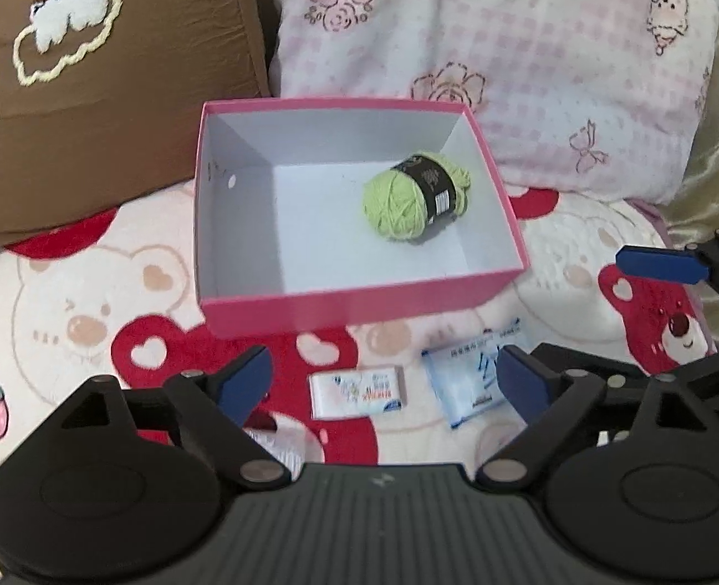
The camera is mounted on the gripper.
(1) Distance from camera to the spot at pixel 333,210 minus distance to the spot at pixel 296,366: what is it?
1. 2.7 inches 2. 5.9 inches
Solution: 1.
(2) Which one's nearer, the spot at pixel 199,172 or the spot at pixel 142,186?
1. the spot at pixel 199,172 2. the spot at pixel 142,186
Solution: 1.
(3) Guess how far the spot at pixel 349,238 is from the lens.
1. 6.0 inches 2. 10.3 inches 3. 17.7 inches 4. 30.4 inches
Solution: 3.
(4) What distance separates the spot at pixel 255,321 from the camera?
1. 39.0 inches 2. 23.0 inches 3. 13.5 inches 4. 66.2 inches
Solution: 3.
